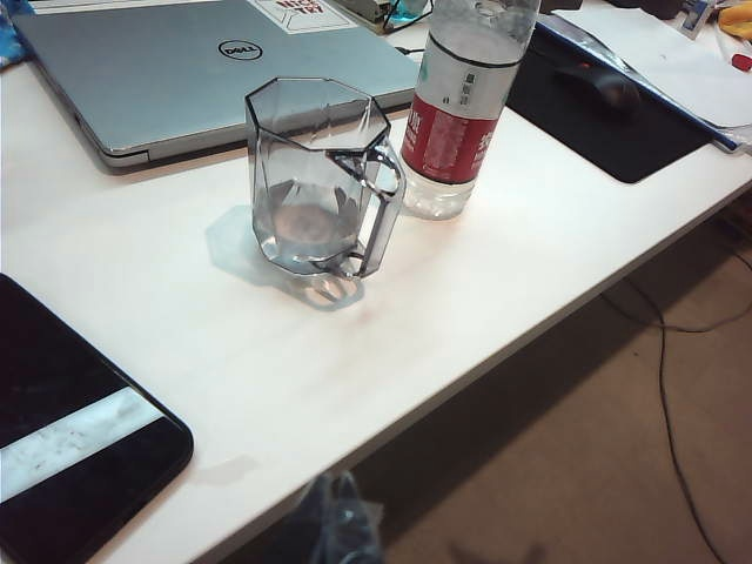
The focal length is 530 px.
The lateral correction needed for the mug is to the left.
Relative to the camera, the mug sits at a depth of 0.284m.
